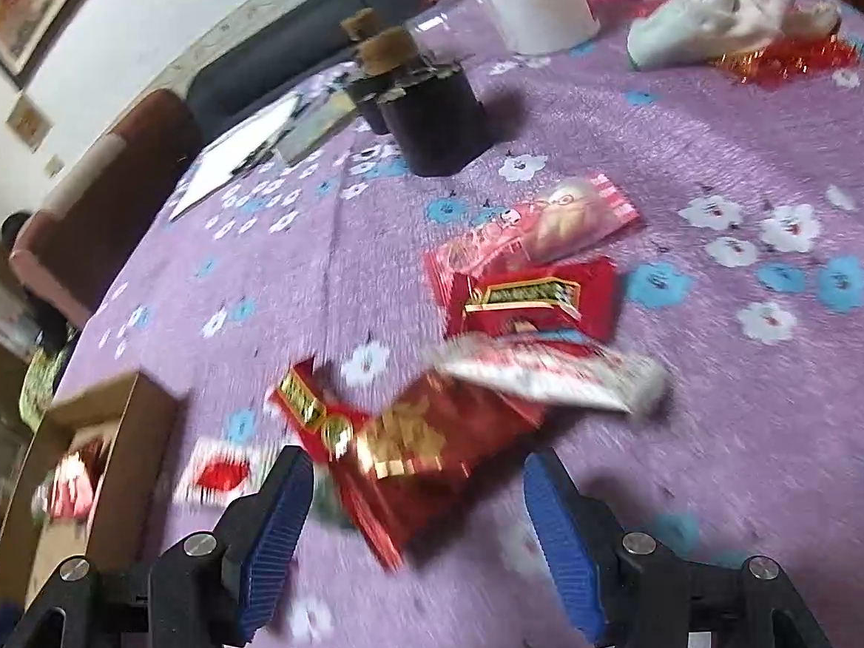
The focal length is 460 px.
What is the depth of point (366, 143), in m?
0.355
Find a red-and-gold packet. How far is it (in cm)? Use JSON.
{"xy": [409, 463], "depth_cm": 14.0}
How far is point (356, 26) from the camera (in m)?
0.346
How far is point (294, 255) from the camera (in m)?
0.291
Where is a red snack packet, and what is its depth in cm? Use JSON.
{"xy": [557, 297], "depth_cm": 15.8}
